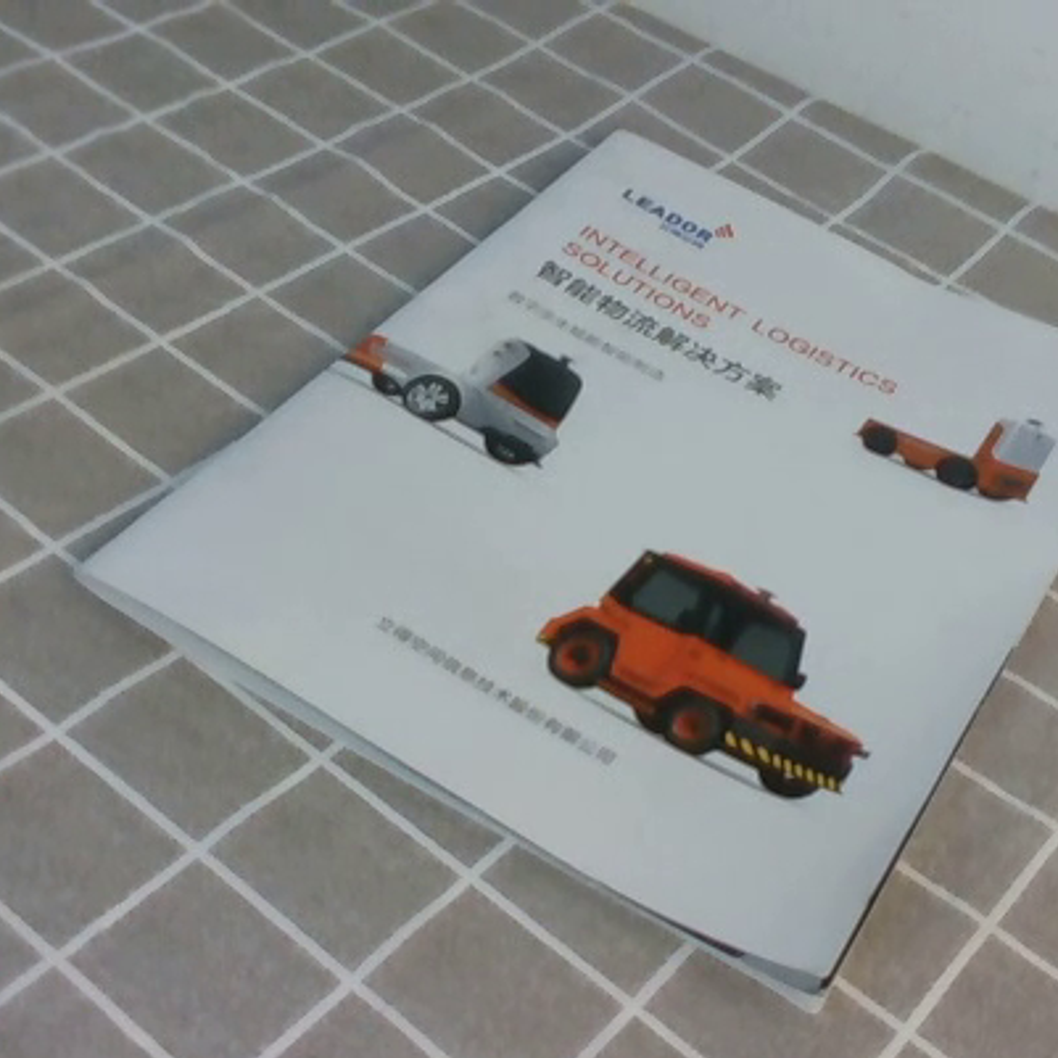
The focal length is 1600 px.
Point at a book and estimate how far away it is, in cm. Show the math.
Location: (637, 505)
Opposite edges: (370, 337), (991, 682)
Size in the image = sqrt((991 - 370)**2 + (682 - 337)**2) = 710 px
Real size ~ 21.2 cm
Depth = focal length * real size / size in the image = 1600 * 21.2 / 710 = 47.8 cm
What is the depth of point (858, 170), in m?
0.609
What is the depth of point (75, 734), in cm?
38.3
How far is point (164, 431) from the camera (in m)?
0.456
